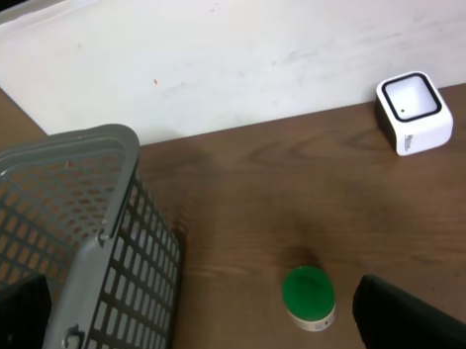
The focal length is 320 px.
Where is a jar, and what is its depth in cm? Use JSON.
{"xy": [308, 297], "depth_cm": 41.0}
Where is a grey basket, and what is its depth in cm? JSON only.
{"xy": [93, 213], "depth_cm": 58.8}
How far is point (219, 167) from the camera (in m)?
0.694
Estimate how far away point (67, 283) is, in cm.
61.6
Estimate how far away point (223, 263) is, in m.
0.562
